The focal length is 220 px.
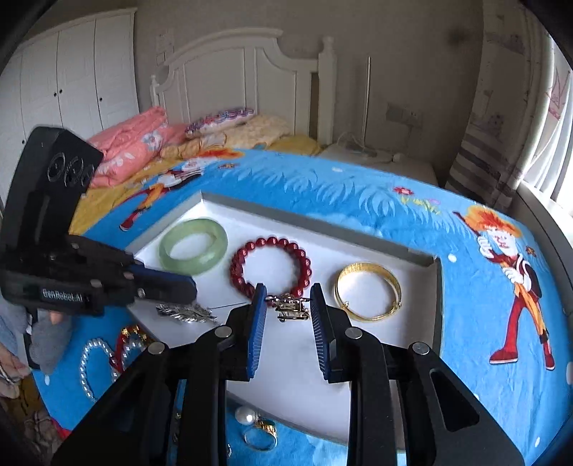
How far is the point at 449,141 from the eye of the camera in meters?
0.761

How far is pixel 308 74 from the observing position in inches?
33.96

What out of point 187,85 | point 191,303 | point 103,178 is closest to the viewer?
point 191,303

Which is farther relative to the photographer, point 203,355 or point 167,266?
point 167,266

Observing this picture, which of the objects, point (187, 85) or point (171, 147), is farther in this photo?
point (187, 85)

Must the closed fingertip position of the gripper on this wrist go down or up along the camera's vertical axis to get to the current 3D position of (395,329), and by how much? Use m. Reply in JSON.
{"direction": "down", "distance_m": 0.039}

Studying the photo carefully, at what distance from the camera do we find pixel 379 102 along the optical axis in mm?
830

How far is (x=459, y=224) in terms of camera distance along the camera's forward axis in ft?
0.862

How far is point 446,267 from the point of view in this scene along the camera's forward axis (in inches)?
7.98

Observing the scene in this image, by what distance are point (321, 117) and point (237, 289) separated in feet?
3.381

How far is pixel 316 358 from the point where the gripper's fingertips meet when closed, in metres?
0.057

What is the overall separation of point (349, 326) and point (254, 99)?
1.291m

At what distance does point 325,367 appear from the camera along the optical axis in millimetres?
71

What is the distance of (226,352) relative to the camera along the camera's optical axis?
0.232ft

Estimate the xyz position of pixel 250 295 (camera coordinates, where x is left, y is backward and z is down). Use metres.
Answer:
(0.032, -0.178, 0.049)

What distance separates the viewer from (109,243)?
242 millimetres

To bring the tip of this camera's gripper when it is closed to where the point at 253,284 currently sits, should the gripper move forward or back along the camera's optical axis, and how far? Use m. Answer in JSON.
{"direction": "forward", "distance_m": 0.066}

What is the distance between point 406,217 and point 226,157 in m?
0.379

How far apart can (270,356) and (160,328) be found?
99 millimetres

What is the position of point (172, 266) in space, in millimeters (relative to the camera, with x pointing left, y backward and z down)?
(111, -192, 28)

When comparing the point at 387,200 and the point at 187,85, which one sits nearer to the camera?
the point at 387,200

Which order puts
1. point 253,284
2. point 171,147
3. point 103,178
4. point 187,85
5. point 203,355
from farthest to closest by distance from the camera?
1. point 187,85
2. point 171,147
3. point 103,178
4. point 253,284
5. point 203,355

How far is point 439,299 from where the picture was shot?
5.58 inches

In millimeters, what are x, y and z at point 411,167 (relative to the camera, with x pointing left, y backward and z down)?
(-531, -810, -300)

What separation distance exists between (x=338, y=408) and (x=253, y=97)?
1.330 m

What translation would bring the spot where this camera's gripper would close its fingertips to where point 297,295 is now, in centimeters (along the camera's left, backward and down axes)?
(-0.6, -4.8, 1.1)

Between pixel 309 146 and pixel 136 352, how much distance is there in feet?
3.278
